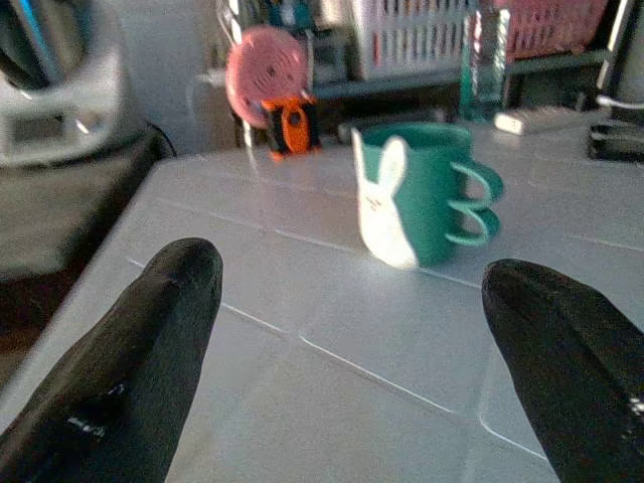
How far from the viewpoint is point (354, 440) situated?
184 millimetres

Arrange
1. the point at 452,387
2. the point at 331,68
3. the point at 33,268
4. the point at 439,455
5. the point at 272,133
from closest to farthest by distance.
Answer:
the point at 439,455, the point at 452,387, the point at 33,268, the point at 272,133, the point at 331,68

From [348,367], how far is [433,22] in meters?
0.64

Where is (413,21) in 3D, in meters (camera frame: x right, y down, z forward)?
(0.144, -0.357, 0.657)

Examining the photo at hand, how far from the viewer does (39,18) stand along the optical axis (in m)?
0.66

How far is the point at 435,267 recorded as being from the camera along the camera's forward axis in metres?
0.30

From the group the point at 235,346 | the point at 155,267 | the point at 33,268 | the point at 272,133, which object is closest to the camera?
the point at 155,267

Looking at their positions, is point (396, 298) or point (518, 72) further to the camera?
point (518, 72)

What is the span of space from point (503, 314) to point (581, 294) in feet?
0.06

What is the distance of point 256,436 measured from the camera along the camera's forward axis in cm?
19.0

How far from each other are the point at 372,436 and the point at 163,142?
2.887ft

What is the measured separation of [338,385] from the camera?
0.21m

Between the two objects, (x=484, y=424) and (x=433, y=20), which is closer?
(x=484, y=424)

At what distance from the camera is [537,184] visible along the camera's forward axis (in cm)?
42.7

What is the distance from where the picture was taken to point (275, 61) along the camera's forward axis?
0.61m

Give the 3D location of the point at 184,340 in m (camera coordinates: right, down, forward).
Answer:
(-0.026, 0.019, 0.077)

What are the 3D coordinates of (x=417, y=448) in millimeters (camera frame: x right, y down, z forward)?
(41, 91, 177)

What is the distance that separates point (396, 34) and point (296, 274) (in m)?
0.52

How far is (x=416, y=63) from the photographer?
0.69m

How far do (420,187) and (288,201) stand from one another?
218 millimetres

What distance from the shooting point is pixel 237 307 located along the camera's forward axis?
0.28 m

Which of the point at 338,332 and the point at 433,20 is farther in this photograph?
the point at 433,20

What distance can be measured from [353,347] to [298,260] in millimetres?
114
